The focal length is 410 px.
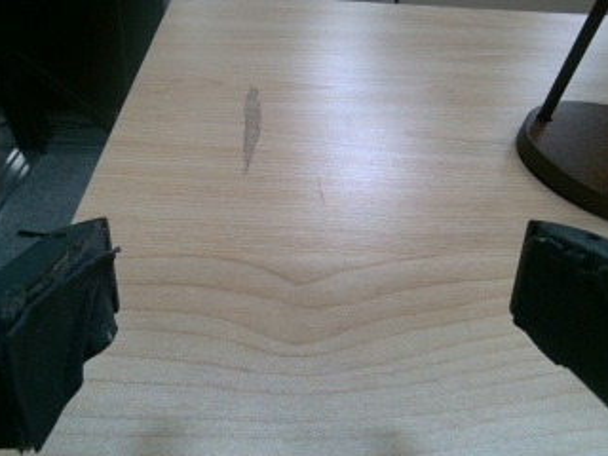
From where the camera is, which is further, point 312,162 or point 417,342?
point 312,162

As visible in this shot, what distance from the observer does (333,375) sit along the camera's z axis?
12.9cm

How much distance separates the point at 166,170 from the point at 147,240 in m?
0.05

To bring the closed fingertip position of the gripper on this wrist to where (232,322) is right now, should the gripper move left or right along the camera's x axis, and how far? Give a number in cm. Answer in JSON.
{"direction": "left", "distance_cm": 2.5}

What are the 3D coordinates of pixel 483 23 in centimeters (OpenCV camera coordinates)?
(16.9, -19.3, 40.2)

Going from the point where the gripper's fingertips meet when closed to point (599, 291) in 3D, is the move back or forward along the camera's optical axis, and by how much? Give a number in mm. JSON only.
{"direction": "back", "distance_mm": 37}

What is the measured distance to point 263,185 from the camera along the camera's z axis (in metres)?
0.19

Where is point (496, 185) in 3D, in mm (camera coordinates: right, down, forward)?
(95, -21, 212)

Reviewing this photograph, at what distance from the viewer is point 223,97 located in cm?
25.0

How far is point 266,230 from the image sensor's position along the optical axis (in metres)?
0.17

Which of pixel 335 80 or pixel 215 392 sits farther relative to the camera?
pixel 335 80

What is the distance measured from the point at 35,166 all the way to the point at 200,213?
1.32 m

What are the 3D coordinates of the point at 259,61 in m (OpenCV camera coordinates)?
(-0.032, -0.119, 0.292)

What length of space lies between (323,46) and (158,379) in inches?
11.14

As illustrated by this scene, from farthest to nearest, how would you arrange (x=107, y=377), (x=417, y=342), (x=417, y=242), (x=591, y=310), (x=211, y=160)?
(x=211, y=160) → (x=417, y=242) → (x=417, y=342) → (x=107, y=377) → (x=591, y=310)

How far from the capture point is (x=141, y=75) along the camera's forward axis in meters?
0.26

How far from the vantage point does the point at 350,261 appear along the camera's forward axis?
16.5cm

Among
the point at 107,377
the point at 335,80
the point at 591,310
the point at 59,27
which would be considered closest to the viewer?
the point at 591,310

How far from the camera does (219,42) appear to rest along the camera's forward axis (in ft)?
1.02

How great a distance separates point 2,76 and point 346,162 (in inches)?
50.34

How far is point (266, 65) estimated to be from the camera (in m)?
0.29

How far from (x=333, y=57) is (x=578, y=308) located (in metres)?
0.27

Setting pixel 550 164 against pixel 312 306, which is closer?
pixel 312 306

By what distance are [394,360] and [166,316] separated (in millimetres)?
77

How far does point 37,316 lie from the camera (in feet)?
0.19

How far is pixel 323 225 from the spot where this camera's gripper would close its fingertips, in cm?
6.5

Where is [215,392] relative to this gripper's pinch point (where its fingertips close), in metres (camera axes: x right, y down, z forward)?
(-0.027, 0.041, 0.007)
